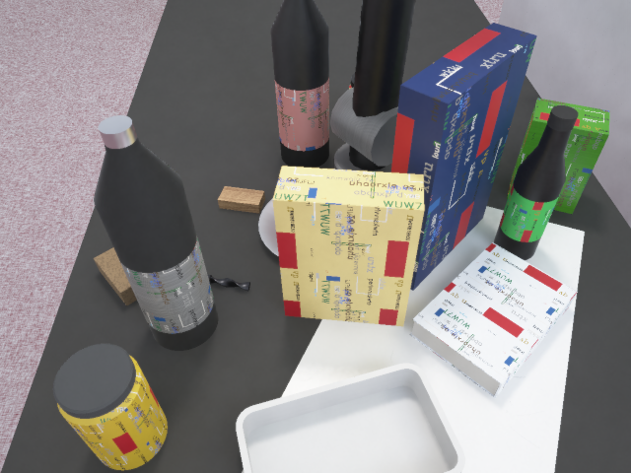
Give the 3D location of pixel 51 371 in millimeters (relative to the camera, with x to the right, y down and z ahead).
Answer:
(-329, 168, 641)

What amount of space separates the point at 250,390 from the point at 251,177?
1.318 feet

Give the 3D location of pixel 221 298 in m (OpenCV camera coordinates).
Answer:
(-0.131, 0.086, 0.714)

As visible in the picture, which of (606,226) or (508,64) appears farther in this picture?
(606,226)

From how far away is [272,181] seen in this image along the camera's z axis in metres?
0.887

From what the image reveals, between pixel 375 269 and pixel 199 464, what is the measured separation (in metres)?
0.289

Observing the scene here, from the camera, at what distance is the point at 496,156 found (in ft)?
2.317

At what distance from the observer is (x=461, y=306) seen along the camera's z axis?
0.653 metres

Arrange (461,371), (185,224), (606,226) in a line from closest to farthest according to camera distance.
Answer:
(185,224) → (461,371) → (606,226)

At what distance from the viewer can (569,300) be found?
656mm

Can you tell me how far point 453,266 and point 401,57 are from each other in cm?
30.6

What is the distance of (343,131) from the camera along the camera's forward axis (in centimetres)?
81.5

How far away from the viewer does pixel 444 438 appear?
21.42 inches

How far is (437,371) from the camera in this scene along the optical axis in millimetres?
629

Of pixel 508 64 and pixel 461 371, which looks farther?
pixel 461 371

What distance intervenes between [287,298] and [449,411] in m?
0.236

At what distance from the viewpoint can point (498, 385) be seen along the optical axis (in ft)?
1.930

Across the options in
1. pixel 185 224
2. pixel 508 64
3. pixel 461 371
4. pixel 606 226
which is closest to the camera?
pixel 185 224

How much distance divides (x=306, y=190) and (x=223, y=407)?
274 millimetres

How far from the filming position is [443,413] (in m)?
0.546

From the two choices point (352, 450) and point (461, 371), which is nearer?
point (352, 450)

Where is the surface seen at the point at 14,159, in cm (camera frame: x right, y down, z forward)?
(-116.1, -29.8, 197.9)

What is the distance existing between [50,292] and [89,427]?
3.929 ft
